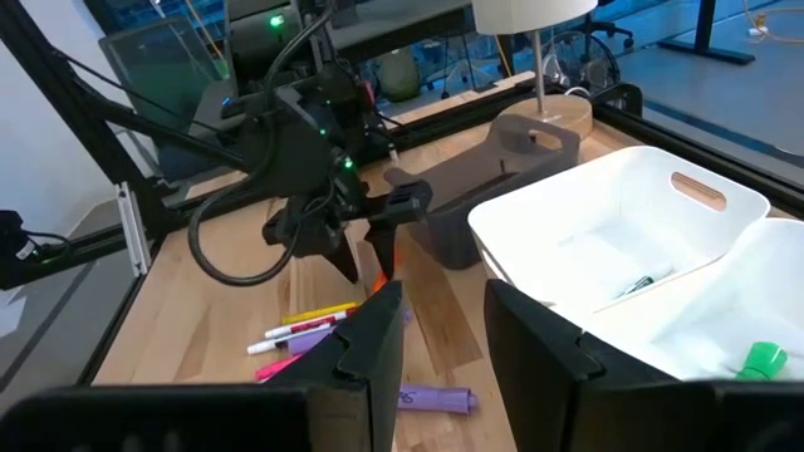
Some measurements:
Determine how far the end effector tips are from the purple marker at pixel (x=420, y=397).
A: 14.8 centimeters B: 58.3 centimeters C: 23.4 centimeters D: 36.9 centimeters
=> C
